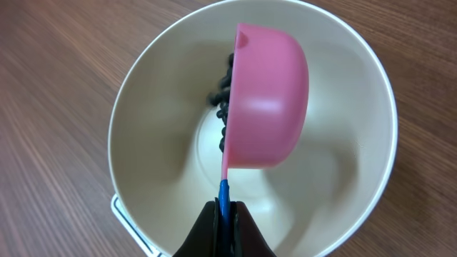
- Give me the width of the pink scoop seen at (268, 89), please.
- 3.1 cm
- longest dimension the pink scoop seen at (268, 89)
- 6.2 cm
